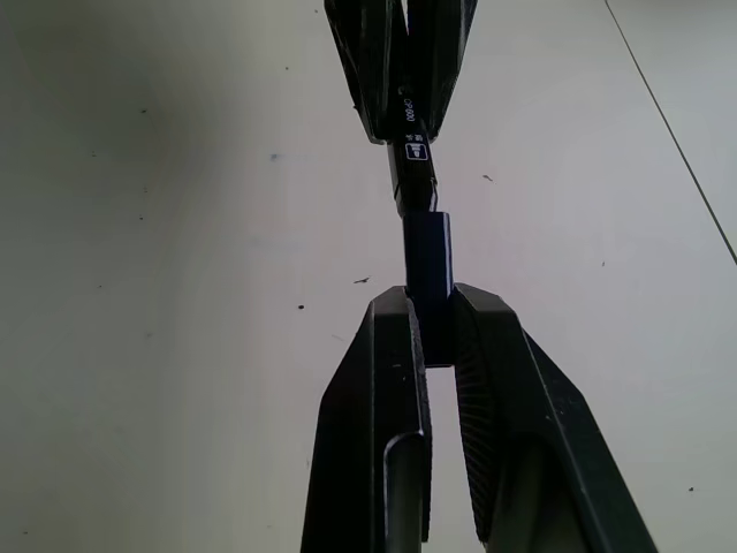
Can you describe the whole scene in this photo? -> Two dark grippers, one at the top and one at the bottom, hold a slim, dark, pen-like object between them. Behind them is a pale surface dotted with small dark specks, with a thin dark line running diagonally at the upper right.
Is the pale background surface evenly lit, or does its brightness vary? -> Its brightness varies
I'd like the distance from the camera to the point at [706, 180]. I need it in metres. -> 0.252 metres
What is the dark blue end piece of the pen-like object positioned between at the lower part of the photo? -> It is between the two jaws of the lower gripper.
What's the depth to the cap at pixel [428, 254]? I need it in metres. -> 0.099 metres
